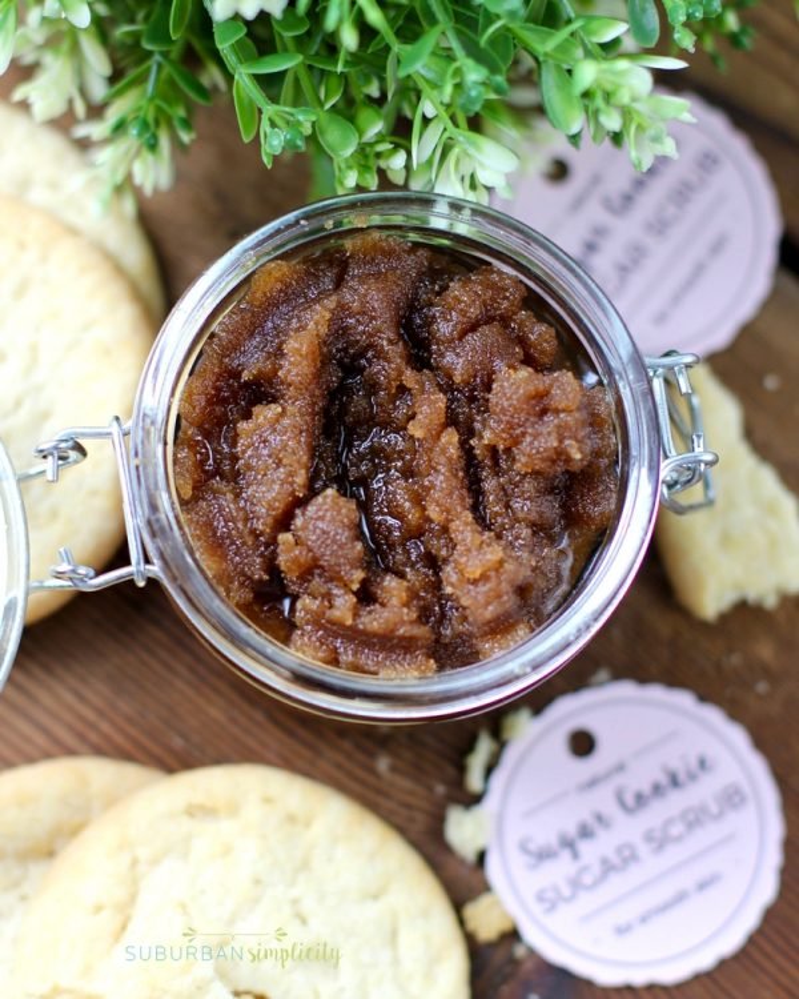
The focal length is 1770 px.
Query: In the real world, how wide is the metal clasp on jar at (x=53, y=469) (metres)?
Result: It measures about 0.024m.
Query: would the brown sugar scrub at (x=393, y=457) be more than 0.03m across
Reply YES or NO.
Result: YES
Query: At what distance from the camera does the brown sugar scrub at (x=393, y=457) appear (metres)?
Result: I'd say 0.246m.
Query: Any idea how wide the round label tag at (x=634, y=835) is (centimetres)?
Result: Something like 5.1cm.
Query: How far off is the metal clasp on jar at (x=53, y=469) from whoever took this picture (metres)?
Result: Around 0.260m.
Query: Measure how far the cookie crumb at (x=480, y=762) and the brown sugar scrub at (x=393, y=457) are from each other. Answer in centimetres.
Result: Roughly 7.8cm in a straight line.
